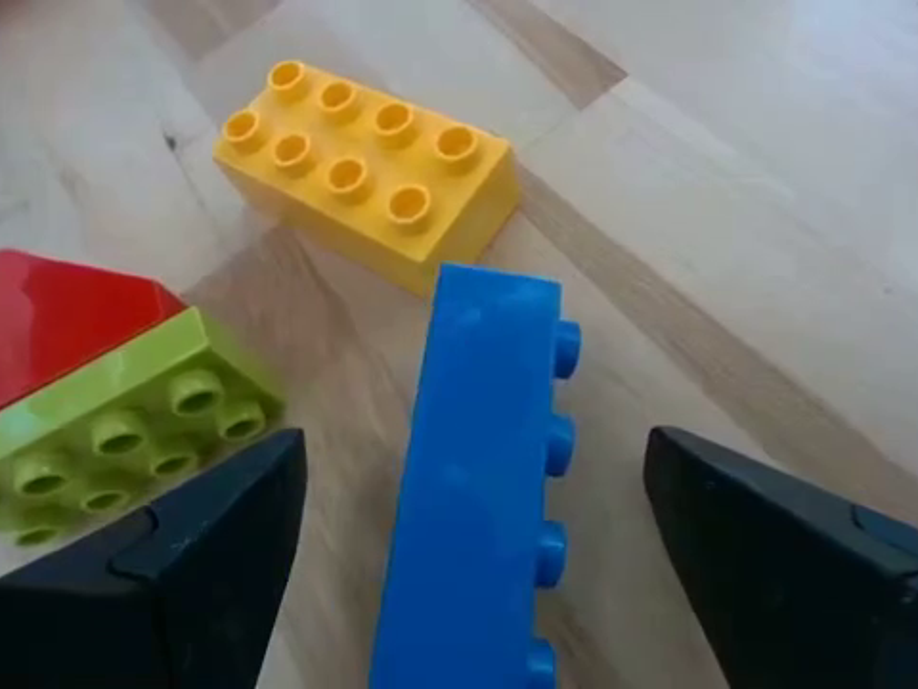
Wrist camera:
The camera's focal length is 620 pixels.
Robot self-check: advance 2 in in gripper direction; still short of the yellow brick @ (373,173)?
No
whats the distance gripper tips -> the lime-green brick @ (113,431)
6.5 cm
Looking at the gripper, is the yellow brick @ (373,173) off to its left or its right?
Left
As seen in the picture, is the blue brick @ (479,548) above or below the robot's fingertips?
Below
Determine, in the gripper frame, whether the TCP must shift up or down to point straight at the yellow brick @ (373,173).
Up
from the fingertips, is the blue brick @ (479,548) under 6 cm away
Yes
